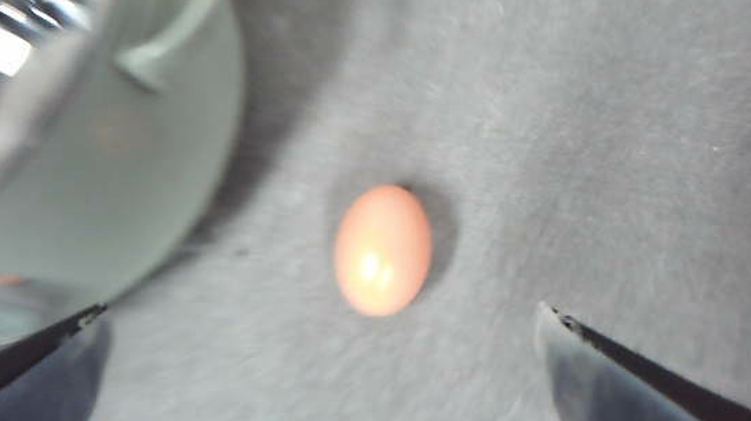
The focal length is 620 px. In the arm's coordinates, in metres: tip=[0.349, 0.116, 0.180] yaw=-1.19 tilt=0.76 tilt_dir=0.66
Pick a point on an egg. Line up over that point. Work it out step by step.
Egg: pixel (383, 249)
Spot straight below the gripper: (424, 378)
Error right in the picture ≈ -0.011 m
Error up in the picture ≈ 0.051 m
Picture right, in the arm's axes = (cos(yaw), sin(yaw)) = (cos(-1.19), sin(-1.19)) = (0.372, -0.928)
Picture up, in the arm's axes = (-sin(yaw), cos(yaw)) = (0.928, 0.372)
Move = error right * picture right + error up * picture up = -0.011 * (0.372, -0.928) + 0.051 * (0.928, 0.372) = (0.043, 0.029) m
Goal = tip + move = (0.349, 0.116) + (0.043, 0.029) = (0.392, 0.145) m
Length of the move = sqrt(0.043^2 + 0.029^2) = 0.052 m
Lined up before moving (within 0.02 m)? 0.052 >= 0.02, so no
